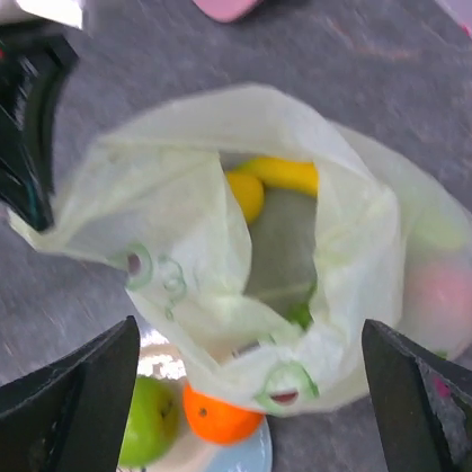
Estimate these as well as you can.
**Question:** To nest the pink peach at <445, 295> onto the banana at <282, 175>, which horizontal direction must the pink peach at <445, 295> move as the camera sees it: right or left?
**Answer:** left

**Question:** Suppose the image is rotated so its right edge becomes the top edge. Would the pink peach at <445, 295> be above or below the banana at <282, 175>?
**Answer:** above

